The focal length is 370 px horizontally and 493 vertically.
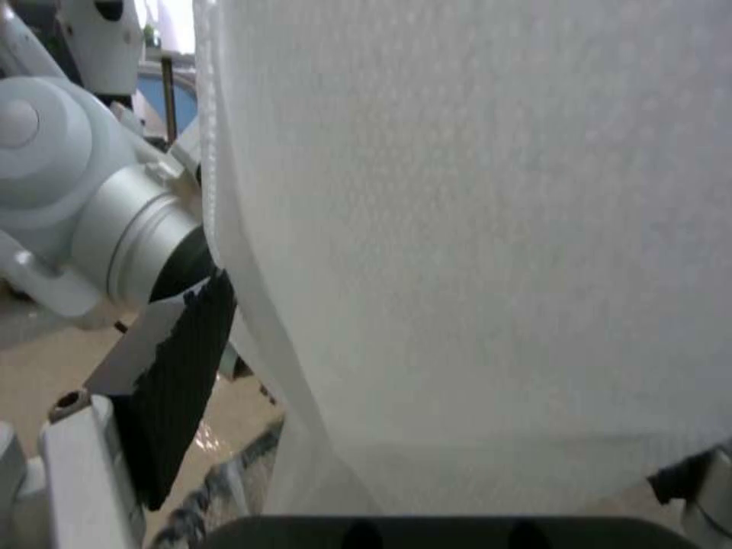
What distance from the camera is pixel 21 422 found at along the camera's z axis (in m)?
0.786

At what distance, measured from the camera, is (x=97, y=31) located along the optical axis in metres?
1.330

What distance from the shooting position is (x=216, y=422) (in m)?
0.828

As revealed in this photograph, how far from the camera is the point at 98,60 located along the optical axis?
136.5cm
